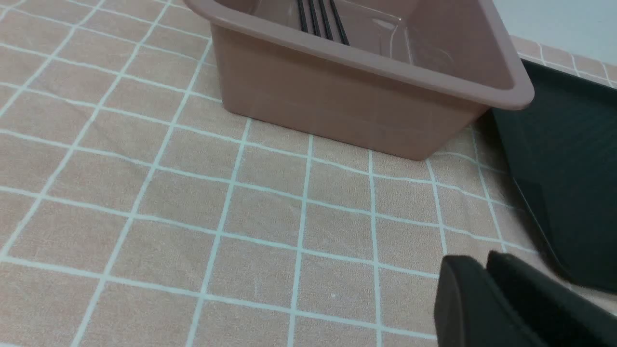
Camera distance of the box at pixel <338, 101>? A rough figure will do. 12in.
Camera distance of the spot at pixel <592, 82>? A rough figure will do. 19in.
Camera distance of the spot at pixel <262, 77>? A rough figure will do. 11in.
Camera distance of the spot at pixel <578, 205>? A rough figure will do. 14in.
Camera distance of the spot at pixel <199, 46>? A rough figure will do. 15in.
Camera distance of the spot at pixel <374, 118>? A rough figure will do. 12in.
